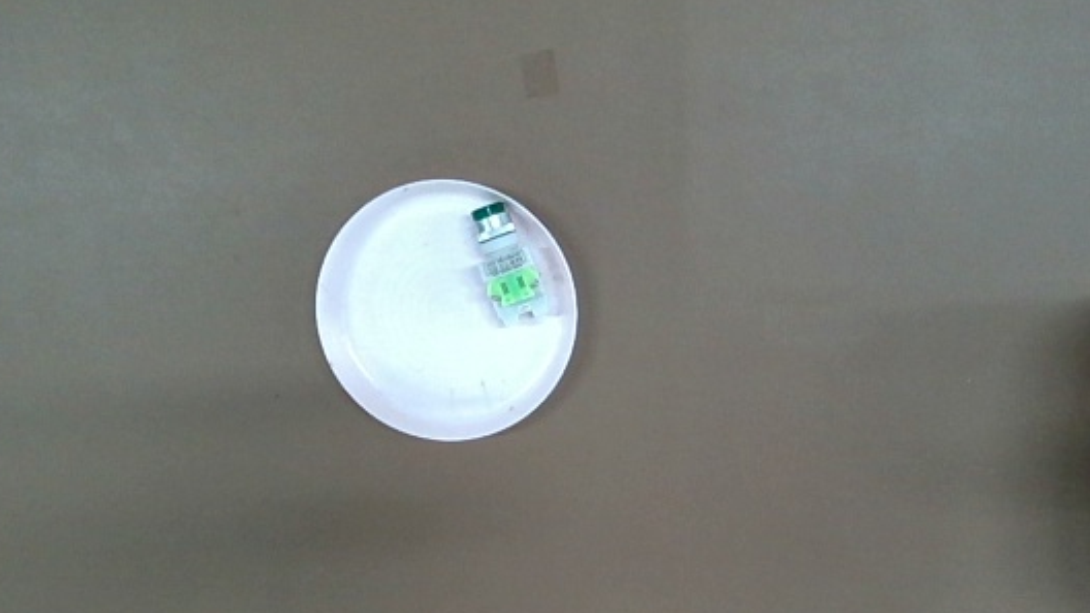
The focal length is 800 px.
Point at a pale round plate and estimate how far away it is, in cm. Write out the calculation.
Location: (413, 337)
Edges: (316, 310), (576, 310)
Size in pixels = 576 - 316 = 260 px
Real size: about 18.6 cm
Depth = focal length * real size / size in pixels = 800 * 18.6 / 260 = 57.2 cm
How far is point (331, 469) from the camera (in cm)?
60.8
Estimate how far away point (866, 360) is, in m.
0.584
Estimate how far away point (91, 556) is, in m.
0.626
